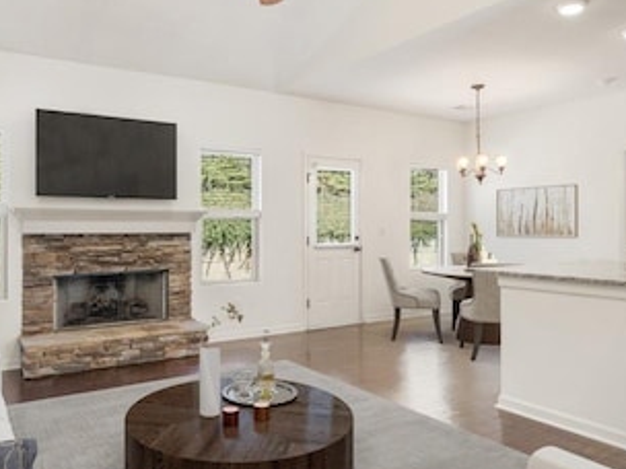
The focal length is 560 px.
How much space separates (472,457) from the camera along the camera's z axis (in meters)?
3.36

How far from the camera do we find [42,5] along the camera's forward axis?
4702 mm

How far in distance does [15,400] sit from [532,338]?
3.89m

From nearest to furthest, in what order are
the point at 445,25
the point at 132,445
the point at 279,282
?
the point at 132,445 < the point at 445,25 < the point at 279,282

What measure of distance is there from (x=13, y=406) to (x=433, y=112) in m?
6.20

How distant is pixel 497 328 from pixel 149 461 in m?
4.35

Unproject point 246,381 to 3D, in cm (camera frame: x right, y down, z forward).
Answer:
(-43, 93, 361)

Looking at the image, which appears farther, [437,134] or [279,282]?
[437,134]

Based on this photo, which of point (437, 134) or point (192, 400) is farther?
point (437, 134)

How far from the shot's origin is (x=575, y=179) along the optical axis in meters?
7.30

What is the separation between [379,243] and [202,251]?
2.56 metres

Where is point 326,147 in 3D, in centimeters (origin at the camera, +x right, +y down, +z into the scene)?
(16, -113, 718)

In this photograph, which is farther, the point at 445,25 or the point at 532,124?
the point at 532,124

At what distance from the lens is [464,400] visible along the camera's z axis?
441cm

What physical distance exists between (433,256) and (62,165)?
5368 millimetres

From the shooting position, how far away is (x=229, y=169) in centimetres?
654

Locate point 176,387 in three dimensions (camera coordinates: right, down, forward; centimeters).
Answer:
(-86, 96, 353)

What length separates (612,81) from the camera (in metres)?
6.31

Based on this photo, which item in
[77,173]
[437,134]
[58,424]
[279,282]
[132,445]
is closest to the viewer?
[132,445]

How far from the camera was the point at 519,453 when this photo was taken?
3423 mm

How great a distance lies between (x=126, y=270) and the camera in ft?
18.8

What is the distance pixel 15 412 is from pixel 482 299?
4161mm

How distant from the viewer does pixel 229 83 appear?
6.35m
